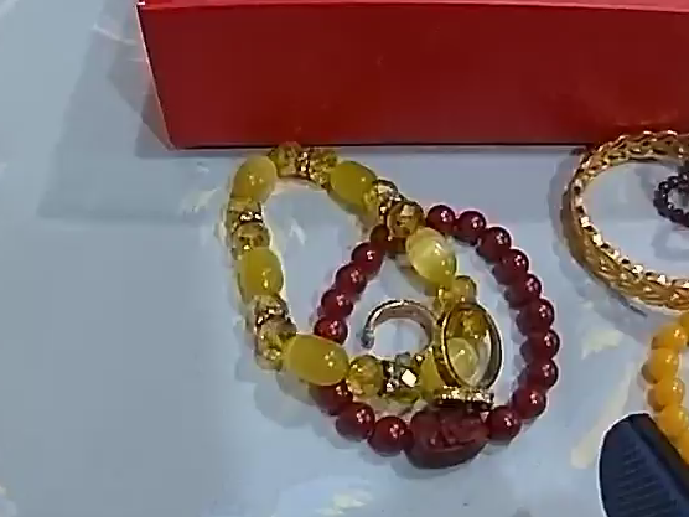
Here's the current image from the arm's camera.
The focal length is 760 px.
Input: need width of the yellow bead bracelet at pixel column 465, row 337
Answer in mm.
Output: about 58 millimetres
